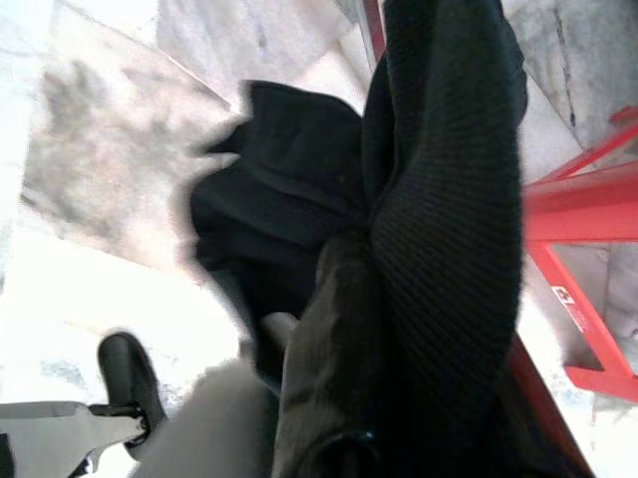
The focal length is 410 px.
[INFO] the spot at <237, 47> depth value (cm): 64.3
[INFO] depth reading for the spot at <37, 161> (cm): 62.8
[INFO] nearer to lens (the spot at <194, 33> / the spot at <574, 207>): spot at <574, 207>
[INFO] spatial distance the spot at <37, 161> to the spot at <528, 49> (cm): 81.4
[INFO] the spot at <233, 343> range from camera (cm): 62.9
[INFO] est. distance the spot at <237, 47> to the spot at <233, 343> (cm): 46.7
